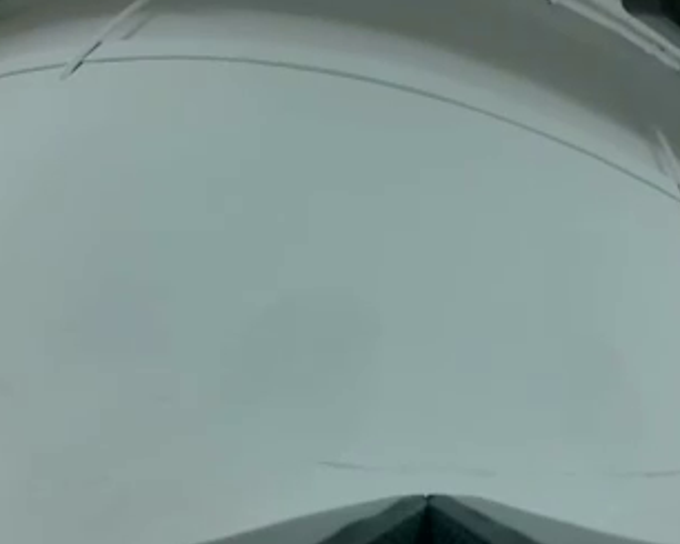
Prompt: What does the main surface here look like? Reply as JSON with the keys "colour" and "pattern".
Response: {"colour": "pale grey-green", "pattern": "plain"}

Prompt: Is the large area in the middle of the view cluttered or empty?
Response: Empty

Prompt: Which would the camera see as farther away: pixel column 370, row 185 or the point seen at column 332, row 283? Tell me briefly.
Response: Pixel column 370, row 185 is deeper.

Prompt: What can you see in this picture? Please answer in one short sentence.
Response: A big, smooth, pale surface with a thin curved line across it, a few light-coloured strips near the top, and a dark pointed shape at the bottom edge.

